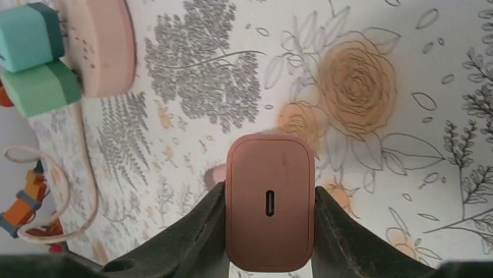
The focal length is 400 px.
The estimated width of the green plug near x=39, y=90 is 3.5 cm.
The z-distance from the camera to the teal plug near x=20, y=37 is 29.2 cm.
The pink plug near x=269, y=201 lies at a distance from the teal plug near x=20, y=37 of about 27.0 cm.
Checking the pink plug near x=269, y=201 against the green plug near x=39, y=90, the farther from the camera turns out to be the green plug.
